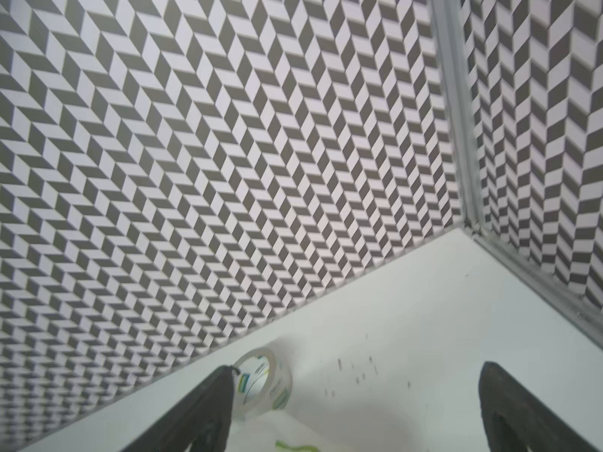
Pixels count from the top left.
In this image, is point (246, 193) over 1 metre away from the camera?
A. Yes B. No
B.
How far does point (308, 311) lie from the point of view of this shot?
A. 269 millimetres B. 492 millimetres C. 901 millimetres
B.
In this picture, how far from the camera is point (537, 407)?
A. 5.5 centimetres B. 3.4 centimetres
A.
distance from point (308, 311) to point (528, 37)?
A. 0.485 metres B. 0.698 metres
A.
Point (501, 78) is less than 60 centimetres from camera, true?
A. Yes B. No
A.
